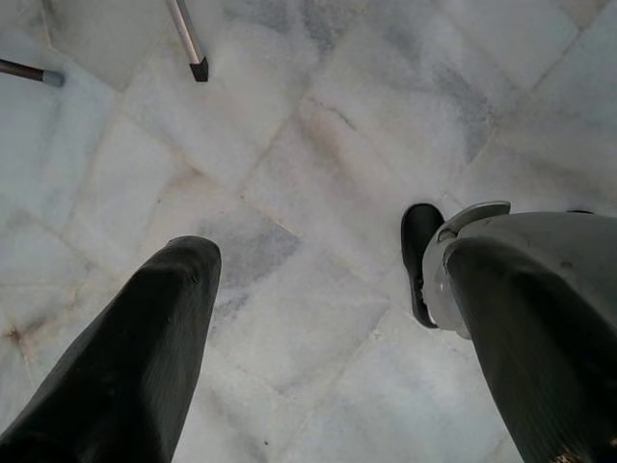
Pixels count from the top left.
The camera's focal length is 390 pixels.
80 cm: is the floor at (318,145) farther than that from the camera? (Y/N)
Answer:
N.
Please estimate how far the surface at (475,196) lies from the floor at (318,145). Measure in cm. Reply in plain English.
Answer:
The distance is about 25.5 cm.
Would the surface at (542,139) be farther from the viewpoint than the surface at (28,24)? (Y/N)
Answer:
N.
